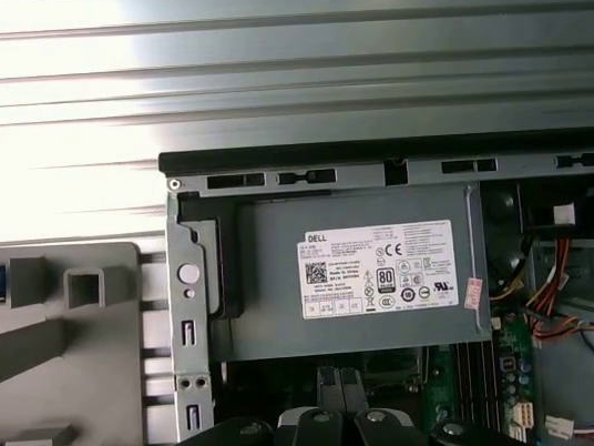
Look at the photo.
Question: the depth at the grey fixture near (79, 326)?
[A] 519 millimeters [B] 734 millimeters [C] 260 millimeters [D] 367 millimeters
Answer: [D]

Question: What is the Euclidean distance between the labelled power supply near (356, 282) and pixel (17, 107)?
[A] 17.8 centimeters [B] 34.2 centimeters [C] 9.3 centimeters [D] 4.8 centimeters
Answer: [B]

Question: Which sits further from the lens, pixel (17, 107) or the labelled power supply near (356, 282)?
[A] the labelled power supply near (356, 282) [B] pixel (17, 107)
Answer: [B]

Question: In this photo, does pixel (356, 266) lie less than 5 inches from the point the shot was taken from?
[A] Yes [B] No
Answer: [B]

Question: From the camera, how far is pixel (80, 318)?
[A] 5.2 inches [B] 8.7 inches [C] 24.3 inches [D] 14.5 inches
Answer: [D]

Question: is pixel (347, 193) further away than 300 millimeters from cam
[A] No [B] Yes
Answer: [A]

